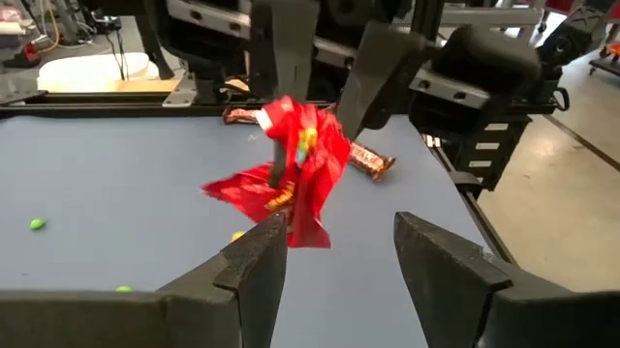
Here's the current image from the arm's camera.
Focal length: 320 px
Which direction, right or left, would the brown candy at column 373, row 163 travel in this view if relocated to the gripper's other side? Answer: Left.
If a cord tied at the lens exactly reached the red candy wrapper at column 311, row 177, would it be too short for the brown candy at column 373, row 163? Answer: Yes.
